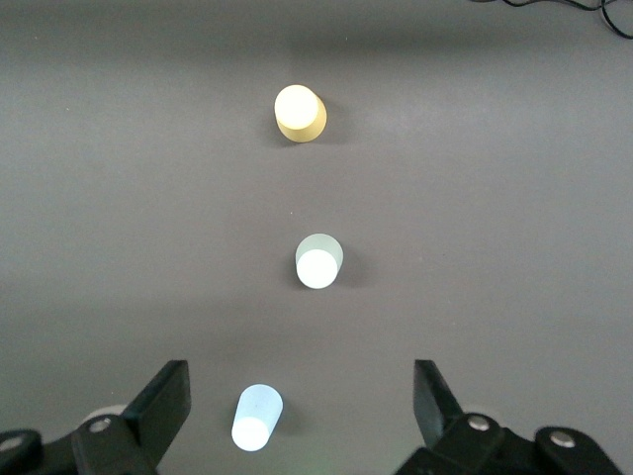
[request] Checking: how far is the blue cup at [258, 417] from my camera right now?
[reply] Around 58.5 cm
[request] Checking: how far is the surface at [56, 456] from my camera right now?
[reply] Around 10.1 cm
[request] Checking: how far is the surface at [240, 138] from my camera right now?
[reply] Around 59.3 cm
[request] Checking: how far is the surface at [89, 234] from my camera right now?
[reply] Around 62.6 cm
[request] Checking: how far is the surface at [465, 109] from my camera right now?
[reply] Around 57.4 cm
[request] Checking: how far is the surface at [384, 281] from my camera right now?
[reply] Around 62.1 cm
